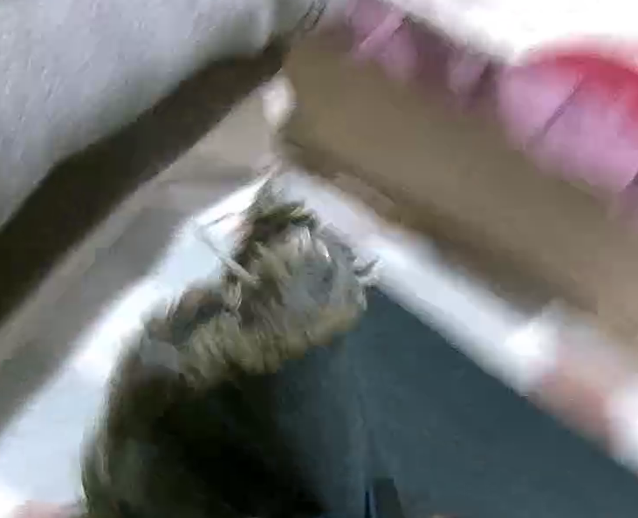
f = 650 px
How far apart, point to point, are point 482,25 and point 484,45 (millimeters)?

Roughly 13 mm.

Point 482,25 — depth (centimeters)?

Around 38.7 cm.

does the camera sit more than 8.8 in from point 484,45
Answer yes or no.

Yes

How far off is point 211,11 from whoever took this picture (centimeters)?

Depth: 20.3 cm.

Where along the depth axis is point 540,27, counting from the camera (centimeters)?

Around 37.8 cm.

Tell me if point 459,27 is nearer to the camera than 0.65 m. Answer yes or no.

Yes

